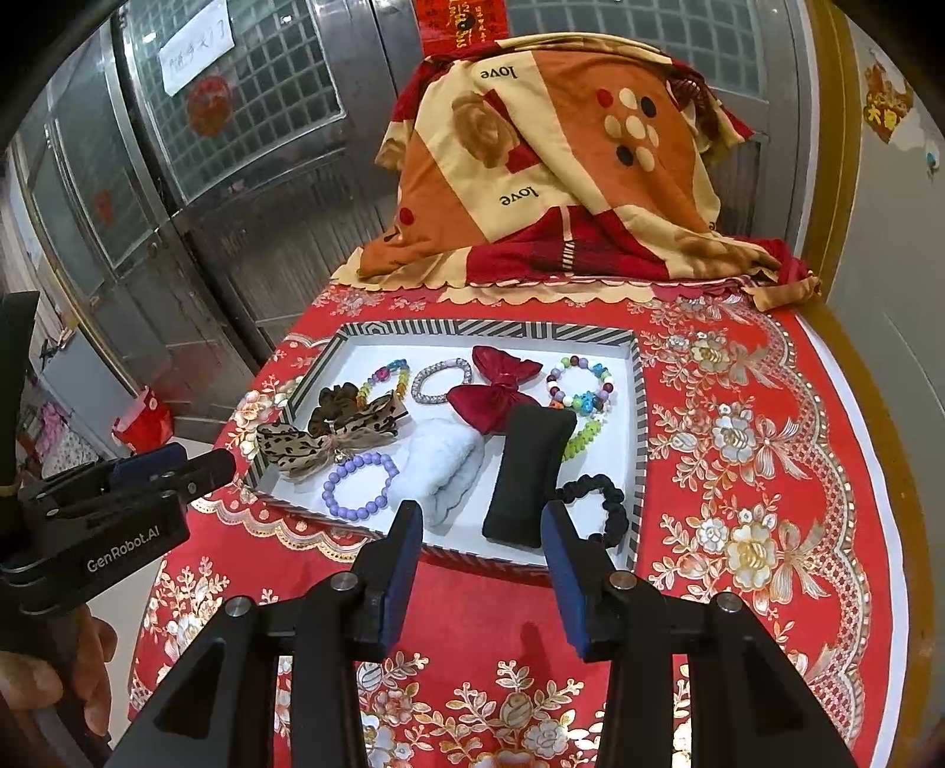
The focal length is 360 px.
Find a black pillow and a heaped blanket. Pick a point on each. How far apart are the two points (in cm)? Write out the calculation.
Black pillow: pixel (539, 433), depth ≈ 25.5 cm
Heaped blanket: pixel (543, 156), depth ≈ 42.9 cm
Difference across the image ≈ 40.1 cm
Depth difference = 42.9 − 25.5 = 17.4 cm
Distance = √(difference across the image² + depth difference²) = √(40.1² + 17.4²) = 43.7 cm
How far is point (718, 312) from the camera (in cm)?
36.8
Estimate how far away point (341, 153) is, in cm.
59.6
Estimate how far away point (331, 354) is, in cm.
39.4
